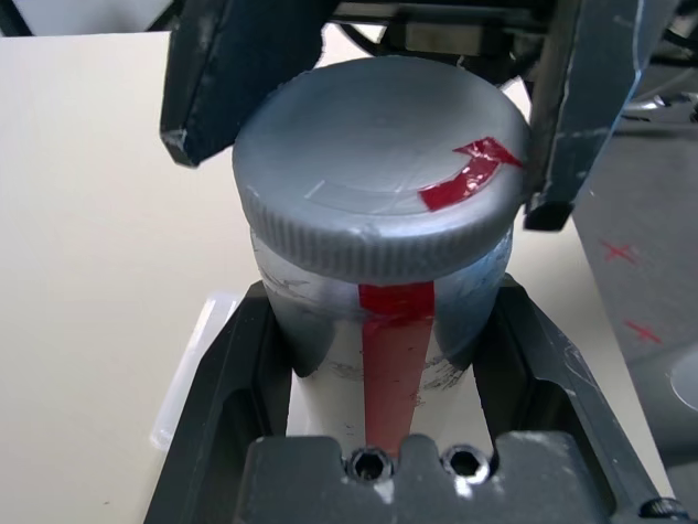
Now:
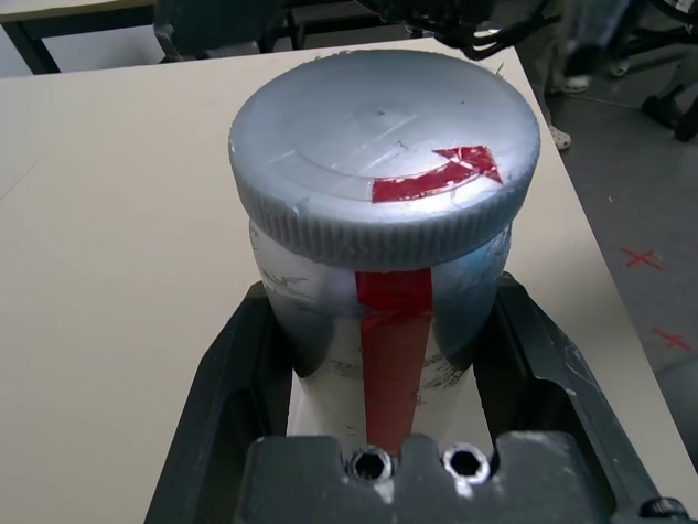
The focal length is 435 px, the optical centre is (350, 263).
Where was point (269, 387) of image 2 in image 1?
on the gripper
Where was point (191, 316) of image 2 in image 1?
[170, 297]
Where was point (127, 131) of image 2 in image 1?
[106, 103]
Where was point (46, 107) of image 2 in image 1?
[19, 72]
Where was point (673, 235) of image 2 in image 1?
[650, 230]
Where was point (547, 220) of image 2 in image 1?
hidden
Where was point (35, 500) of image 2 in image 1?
[4, 483]
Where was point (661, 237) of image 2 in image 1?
[638, 232]
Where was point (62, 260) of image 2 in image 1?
[35, 236]
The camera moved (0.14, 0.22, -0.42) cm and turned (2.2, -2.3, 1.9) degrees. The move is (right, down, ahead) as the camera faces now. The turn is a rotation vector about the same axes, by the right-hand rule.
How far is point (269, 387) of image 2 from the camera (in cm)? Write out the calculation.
Same point in image 1: it moves with the camera, so can't triangulate
Estimated depth ≈ 8.8 cm
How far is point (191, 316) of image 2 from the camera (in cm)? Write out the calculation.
Same point in image 1: (170, 297)
Lens distortion: small
With the camera's turn undone = (170, 297) rotated by (-2.2, 2.3, -1.9) degrees = (191, 319)
Disparity in y = 319 - 316 = 3 px, too small to triangulate
Estimated depth ≈ 33.1 cm
